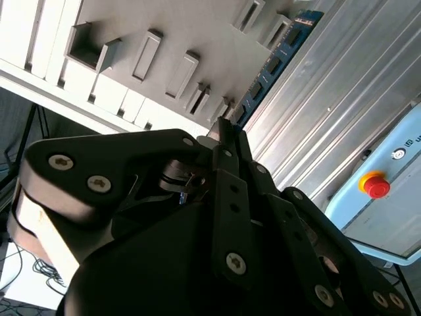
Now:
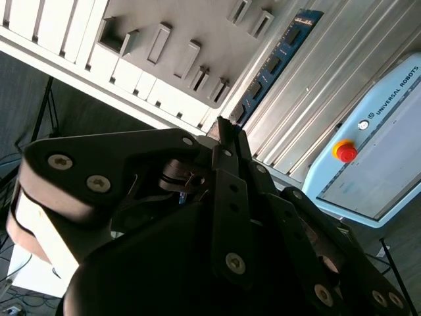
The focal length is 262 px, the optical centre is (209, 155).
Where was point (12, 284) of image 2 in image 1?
[4, 296]
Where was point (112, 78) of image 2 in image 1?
[91, 96]
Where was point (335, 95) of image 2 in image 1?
[363, 116]
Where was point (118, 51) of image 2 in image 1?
[93, 66]
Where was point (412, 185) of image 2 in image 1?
out of view
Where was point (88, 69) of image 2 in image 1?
[61, 86]
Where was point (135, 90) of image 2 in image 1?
[120, 111]
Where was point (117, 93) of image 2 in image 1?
[98, 115]
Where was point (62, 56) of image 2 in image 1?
[28, 70]
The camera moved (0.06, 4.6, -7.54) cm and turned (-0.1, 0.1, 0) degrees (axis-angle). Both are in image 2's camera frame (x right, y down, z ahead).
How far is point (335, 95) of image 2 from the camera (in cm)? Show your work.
Match in image 1: (363, 116)
Lens distortion: small
Without the rotation = (363, 116) rotated by (0.1, -0.1, 0) degrees = (362, 116)
Shift in x = 362 − 335 = 27 px
Pixels from centre = 362 − 209 = 153 px
Depth = (focal length × move right − pixels from centre × move ahead) ÷ shift = (262 × 0.06 − 153 × (-7.54)) ÷ 27 = (15.72 − (-1153.62)) ÷ 27 = 1169.34 ÷ 27 = 43.3 cm
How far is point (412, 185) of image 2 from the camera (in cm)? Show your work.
Match in image 1: out of view, so can't triangulate
Depth ≈ 49.0 cm
